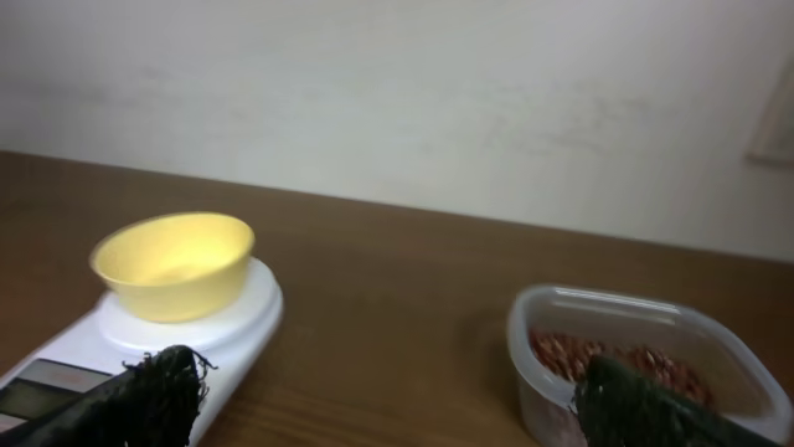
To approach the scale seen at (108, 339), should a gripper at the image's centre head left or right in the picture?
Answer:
left
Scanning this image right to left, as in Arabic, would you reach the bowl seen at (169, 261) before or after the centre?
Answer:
after
